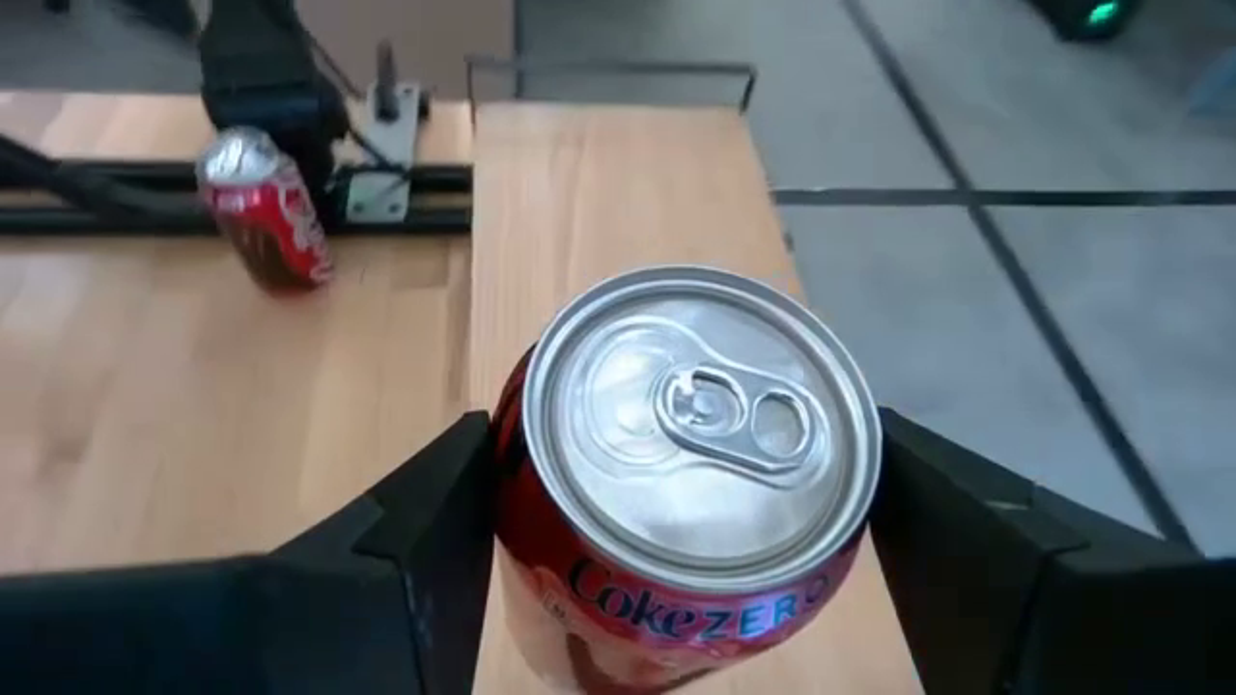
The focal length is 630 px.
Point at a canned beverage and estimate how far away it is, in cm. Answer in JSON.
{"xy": [688, 423], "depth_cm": 8.9}
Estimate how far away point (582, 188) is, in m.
0.421
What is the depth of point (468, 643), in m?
0.083
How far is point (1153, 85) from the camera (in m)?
2.804
